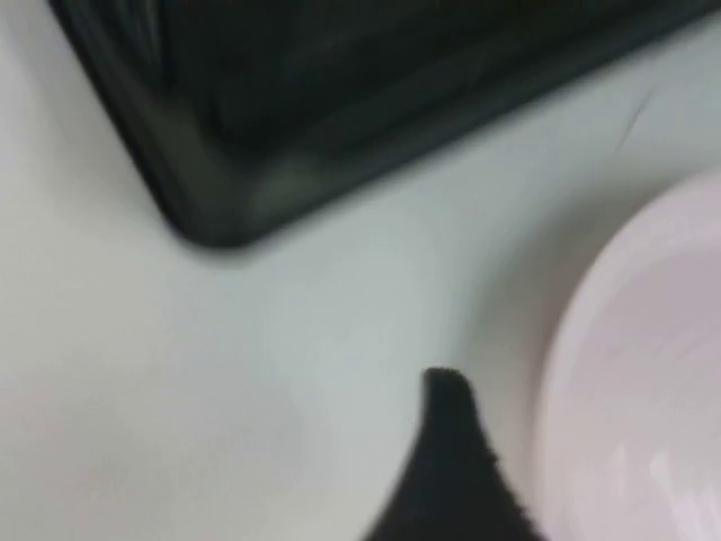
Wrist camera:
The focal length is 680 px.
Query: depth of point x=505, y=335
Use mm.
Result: 244 mm
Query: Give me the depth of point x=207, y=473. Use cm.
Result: 21.0 cm
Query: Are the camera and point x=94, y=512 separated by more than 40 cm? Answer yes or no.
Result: no
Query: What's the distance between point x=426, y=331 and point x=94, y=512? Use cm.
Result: 11.9 cm
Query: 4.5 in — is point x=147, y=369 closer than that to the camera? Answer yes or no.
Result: no
